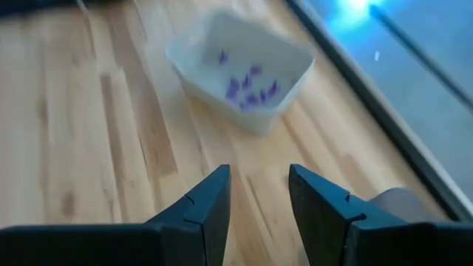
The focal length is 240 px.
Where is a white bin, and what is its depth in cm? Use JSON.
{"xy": [240, 70], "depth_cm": 43.2}
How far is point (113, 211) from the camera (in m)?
0.321
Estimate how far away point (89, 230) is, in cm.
3.5
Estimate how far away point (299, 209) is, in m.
0.092
